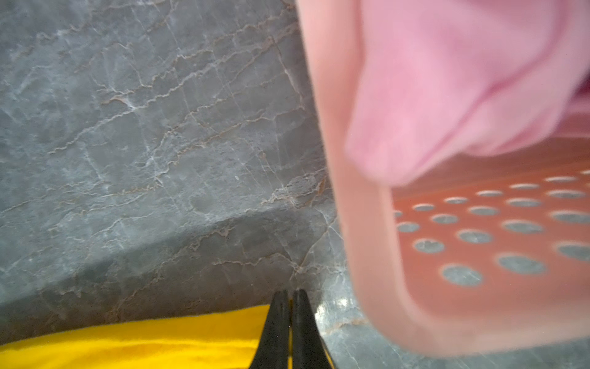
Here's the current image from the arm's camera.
> In the actual world, the surface at 92,62 is how far from the surface at 161,283 (inches)? No need to be exact. Spell it out.
Six inches
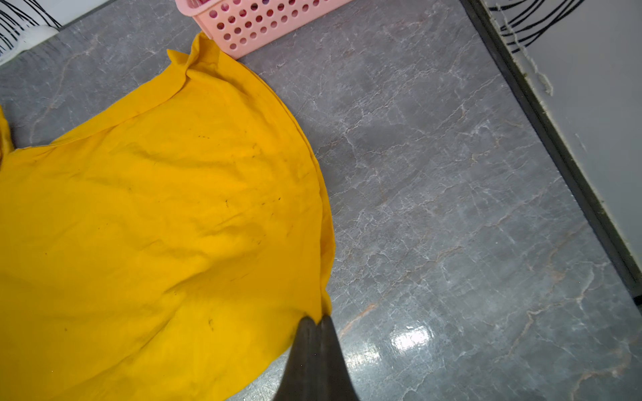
> In the actual world, the surface at 560,245 is how far from the surface at 219,125 (inches)? No need to be exact. Spell it out.
Sixteen inches
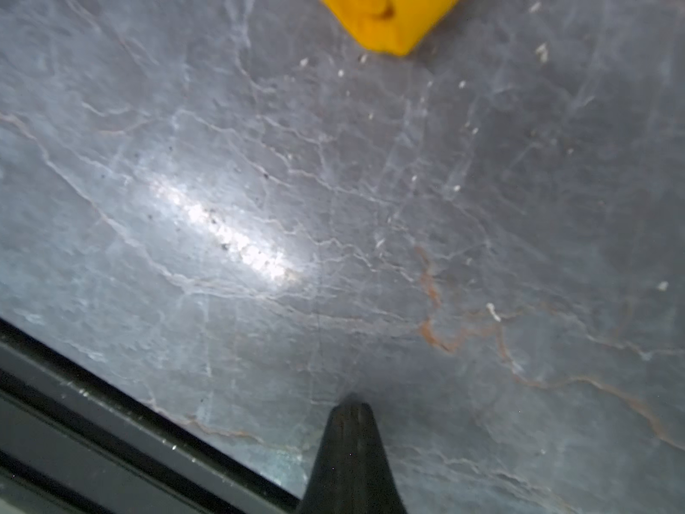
> In the actual world, the surface at 659,36 is how far from the surface at 547,208 (inches)? No need to be exact. Spell it out.
Two inches
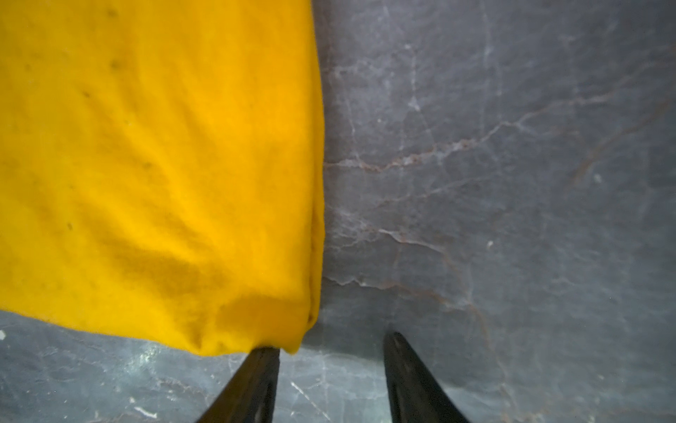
> In the actual world, the surface at 147,145 is how far from the surface at 388,146 (inches)? No need to be exact. Spell it out.
Three inches
